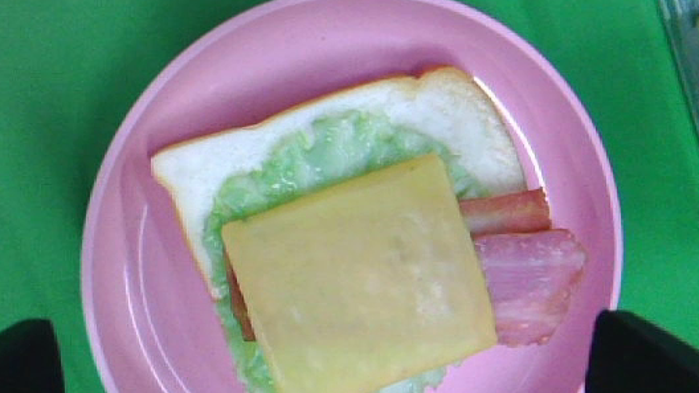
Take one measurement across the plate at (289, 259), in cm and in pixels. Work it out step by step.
True size ~ 20.8 cm
Edges: (82, 259), (620, 259)
Size in the image = 620 - 82 = 538 px
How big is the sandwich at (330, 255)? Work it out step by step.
True size ~ 13.0 cm
Edges: (216, 304), (523, 175)
Size in the image = sqrt((523 - 216)**2 + (304 - 175)**2) = 333 px
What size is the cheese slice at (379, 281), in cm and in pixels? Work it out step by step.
True size ~ 8.8 cm
Edges: (253, 326), (473, 248)
Size in the image = sqrt((473 - 253)**2 + (326 - 248)**2) = 233 px
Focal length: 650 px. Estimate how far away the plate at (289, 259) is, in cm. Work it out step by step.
Depth = focal length * true size / size in the image = 650 * 20.8 / 538 = 25.1 cm
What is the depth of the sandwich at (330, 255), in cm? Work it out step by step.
Depth = focal length * true size / size in the image = 650 * 13.0 / 333 = 25.4 cm
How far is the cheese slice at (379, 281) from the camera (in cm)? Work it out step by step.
Depth = focal length * true size / size in the image = 650 * 8.8 / 233 = 24.5 cm
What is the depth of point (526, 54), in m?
0.250
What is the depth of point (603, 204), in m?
0.269
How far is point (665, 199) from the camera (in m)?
0.309
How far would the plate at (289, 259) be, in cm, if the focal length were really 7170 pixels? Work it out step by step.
Depth = focal length * true size / size in the image = 7170 * 20.8 / 538 = 277.2 cm
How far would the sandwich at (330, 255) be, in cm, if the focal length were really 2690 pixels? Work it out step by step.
Depth = focal length * true size / size in the image = 2690 * 13.0 / 333 = 105.0 cm
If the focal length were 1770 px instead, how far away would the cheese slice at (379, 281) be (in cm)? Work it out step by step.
Depth = focal length * true size / size in the image = 1770 * 8.8 / 233 = 66.8 cm
